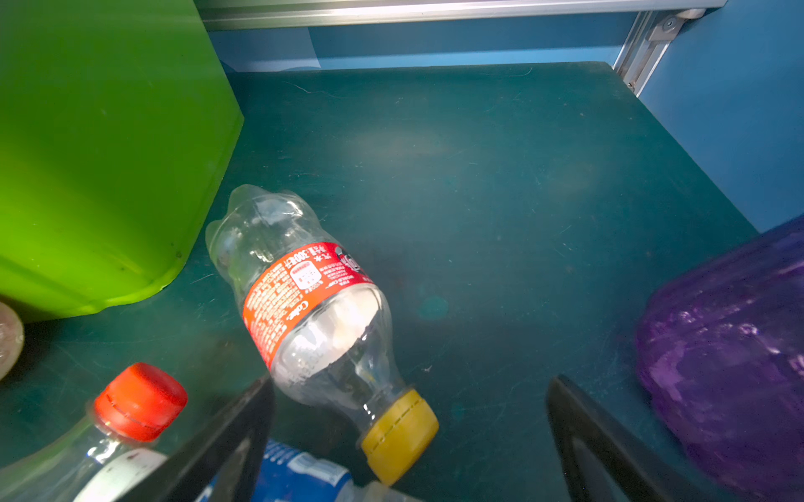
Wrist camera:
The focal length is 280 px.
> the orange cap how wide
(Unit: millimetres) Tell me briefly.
It measures about 30 mm.
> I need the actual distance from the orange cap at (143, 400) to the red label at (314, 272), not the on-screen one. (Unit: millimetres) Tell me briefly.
Roughly 88 mm in a straight line.
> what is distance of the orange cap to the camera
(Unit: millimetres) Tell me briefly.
Somewhere near 121 mm.
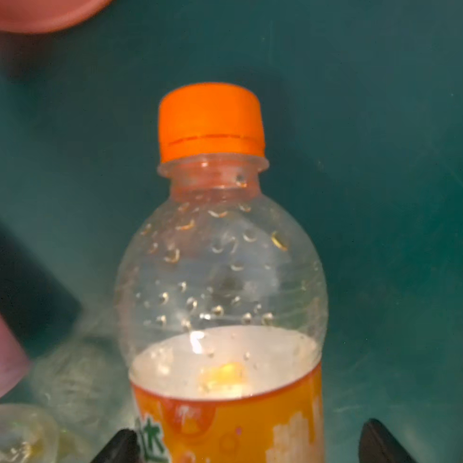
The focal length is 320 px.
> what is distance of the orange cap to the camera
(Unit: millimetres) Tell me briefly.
Somewhere near 88 mm.
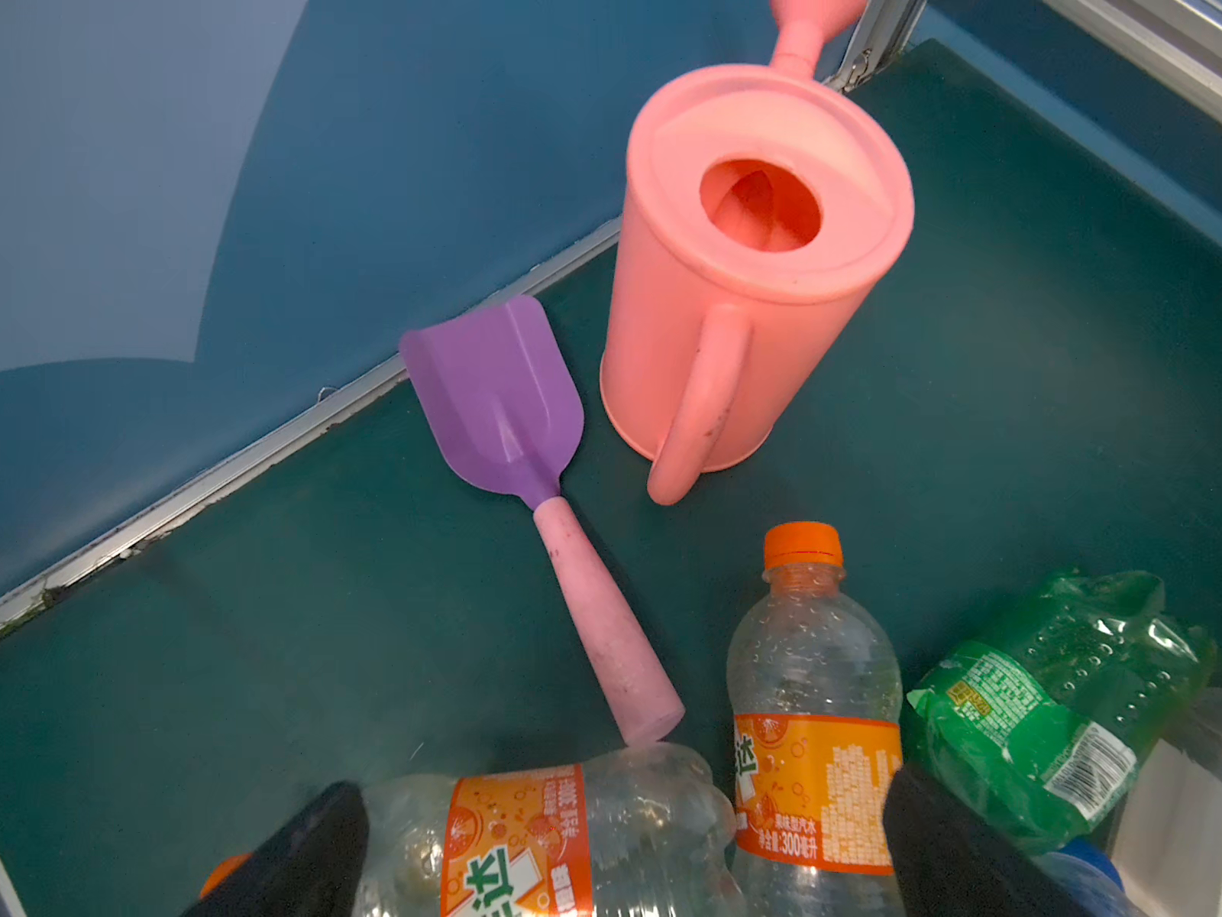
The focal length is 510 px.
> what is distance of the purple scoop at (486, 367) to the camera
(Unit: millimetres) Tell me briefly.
Somewhere near 249 mm.
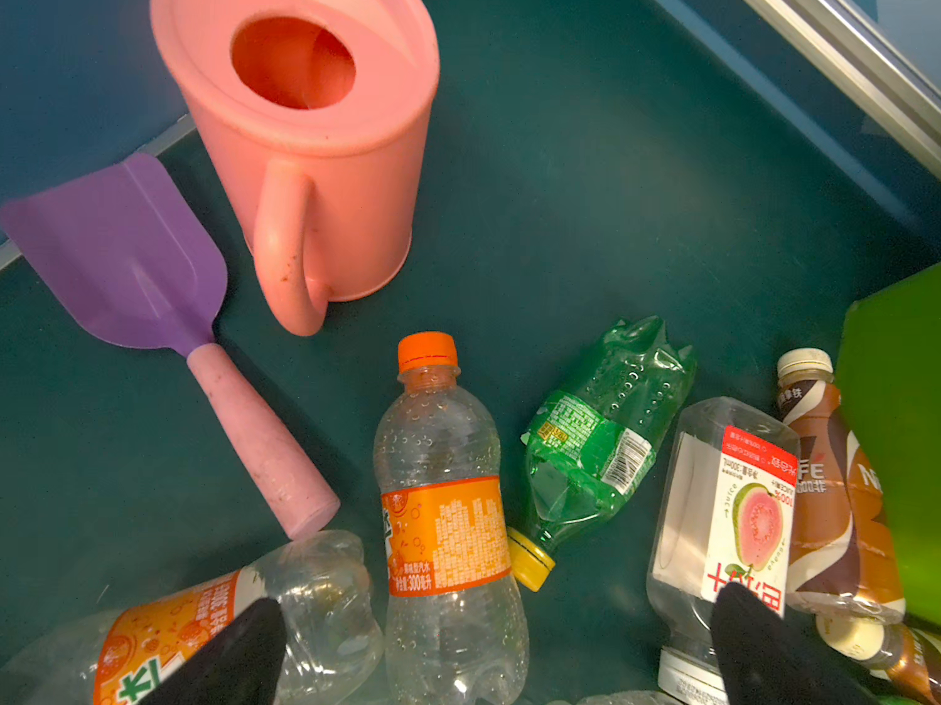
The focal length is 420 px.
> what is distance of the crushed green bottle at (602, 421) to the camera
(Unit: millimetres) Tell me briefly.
Somewhere near 235 mm.
